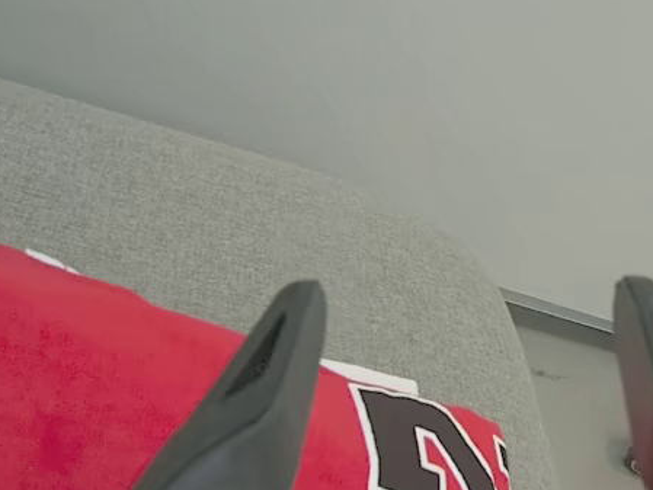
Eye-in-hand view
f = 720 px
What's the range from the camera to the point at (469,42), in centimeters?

56.4 cm

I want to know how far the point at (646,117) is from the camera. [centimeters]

59.8 cm

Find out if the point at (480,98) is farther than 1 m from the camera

no

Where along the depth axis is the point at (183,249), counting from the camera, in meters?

0.288 m

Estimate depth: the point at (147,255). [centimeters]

28.0 cm

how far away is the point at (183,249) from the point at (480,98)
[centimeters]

38.6 cm

